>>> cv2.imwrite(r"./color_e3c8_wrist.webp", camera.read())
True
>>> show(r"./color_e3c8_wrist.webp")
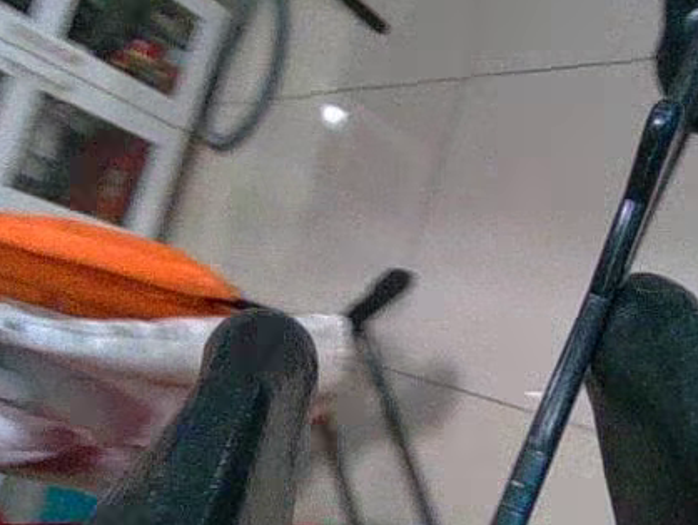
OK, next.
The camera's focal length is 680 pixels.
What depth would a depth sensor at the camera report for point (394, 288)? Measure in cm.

117.0

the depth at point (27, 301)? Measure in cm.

67.7

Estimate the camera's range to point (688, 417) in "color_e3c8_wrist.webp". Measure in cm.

6.9

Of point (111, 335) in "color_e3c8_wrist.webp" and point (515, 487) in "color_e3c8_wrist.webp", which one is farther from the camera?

point (111, 335) in "color_e3c8_wrist.webp"

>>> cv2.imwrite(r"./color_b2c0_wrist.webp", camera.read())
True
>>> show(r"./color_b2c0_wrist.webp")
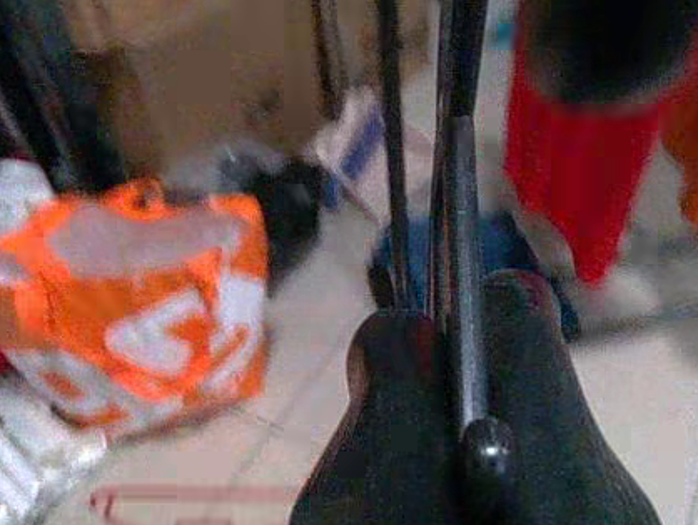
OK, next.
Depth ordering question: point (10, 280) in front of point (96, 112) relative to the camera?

yes

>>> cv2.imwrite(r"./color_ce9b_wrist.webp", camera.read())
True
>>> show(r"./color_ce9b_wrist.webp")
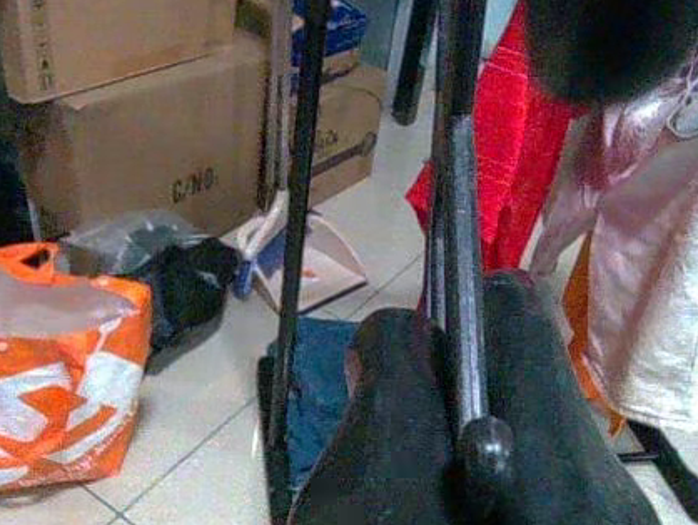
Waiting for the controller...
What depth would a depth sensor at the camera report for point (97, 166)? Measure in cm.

111.4

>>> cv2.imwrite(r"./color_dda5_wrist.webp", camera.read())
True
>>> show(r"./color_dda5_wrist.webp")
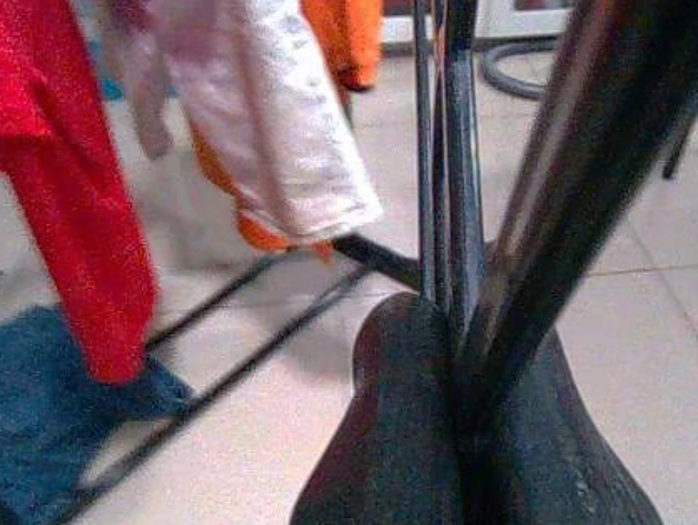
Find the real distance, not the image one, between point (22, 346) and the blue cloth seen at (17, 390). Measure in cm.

7.5

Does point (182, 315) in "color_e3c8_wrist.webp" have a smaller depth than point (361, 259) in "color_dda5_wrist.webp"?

yes

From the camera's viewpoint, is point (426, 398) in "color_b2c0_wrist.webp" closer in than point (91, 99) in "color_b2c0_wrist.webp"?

yes

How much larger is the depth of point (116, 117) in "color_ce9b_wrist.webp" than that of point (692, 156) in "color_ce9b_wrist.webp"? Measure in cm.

43.5

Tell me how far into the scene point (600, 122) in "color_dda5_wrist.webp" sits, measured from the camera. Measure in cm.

6.0

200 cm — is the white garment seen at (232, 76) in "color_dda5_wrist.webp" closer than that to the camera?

yes

